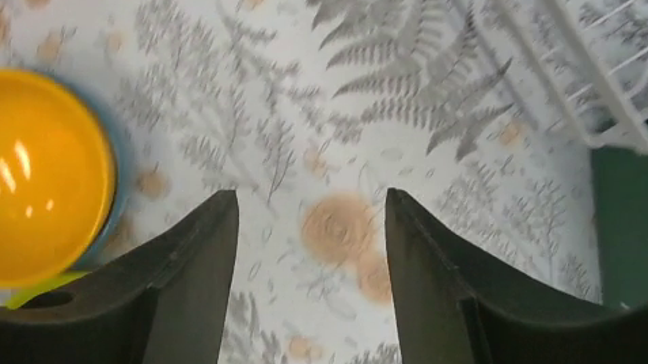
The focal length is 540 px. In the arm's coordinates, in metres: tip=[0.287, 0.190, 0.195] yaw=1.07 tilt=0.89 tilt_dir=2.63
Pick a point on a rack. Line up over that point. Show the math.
Rack: pixel (533, 4)
Spot straight below the gripper: (310, 168)
Offset right in the image ≈ 0.138 m
Offset up in the image ≈ 0.100 m
Image right, in the arm's axes = (cos(yaw), sin(yaw)) = (cos(1.07), sin(1.07)) = (0.480, 0.877)
Image up, in the arm's axes = (-sin(yaw), cos(yaw)) = (-0.877, 0.480)
Move = offset right × image right + offset up × image up = 0.138 × (0.480, 0.877) + 0.100 × (-0.877, 0.480) = (-0.021, 0.169) m
Target = tip + move = (0.287, 0.190) + (-0.021, 0.169) = (0.266, 0.359) m
Distance to move = √((-0.021)² + 0.169²) = 0.170 m
Lined up before the move (within 0.02 m)? 0.170 ≥ 0.02, so no
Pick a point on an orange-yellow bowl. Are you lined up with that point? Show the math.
Orange-yellow bowl: pixel (0, 174)
Spot straight below the gripper: (310, 168)
Offset right in the image ≈ -0.178 m
Offset up in the image ≈ -0.003 m
Image right, in the arm's axes = (cos(yaw), sin(yaw)) = (cos(1.07), sin(1.07)) = (0.480, 0.877)
Image up, in the arm's axes = (-sin(yaw), cos(yaw)) = (-0.877, 0.480)
Move = offset right × image right + offset up × image up = -0.178 × (0.480, 0.877) + (-0.003) × (-0.877, 0.480) = (-0.083, -0.158) m
Target = tip + move = (0.287, 0.190) + (-0.083, -0.158) = (0.204, 0.032) m
Distance to move = √((-0.083)² + (-0.158)²) = 0.178 m
Lined up (within 0.02 m)? 0.178 ≥ 0.02, so no
